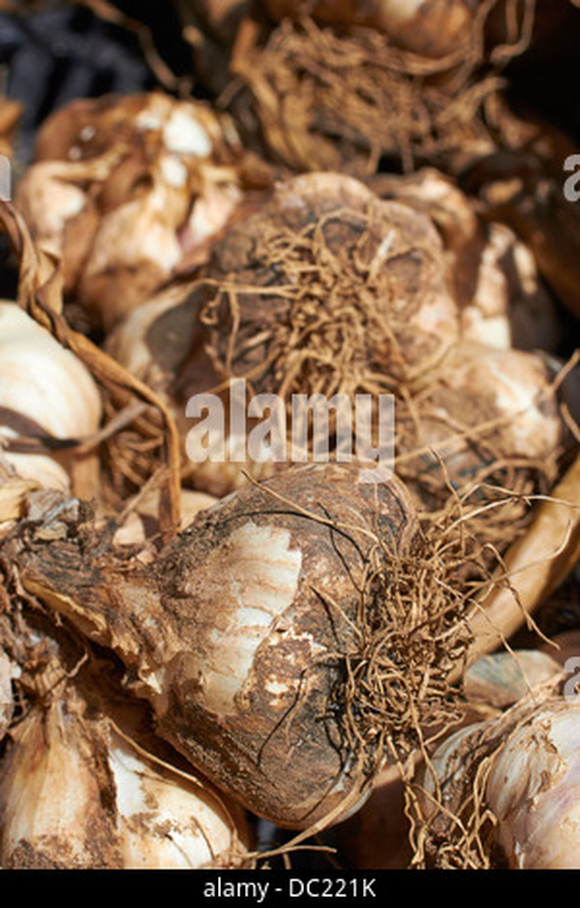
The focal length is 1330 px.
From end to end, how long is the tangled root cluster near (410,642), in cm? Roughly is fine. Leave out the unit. 4
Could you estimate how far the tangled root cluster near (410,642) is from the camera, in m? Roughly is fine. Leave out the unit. 0.22
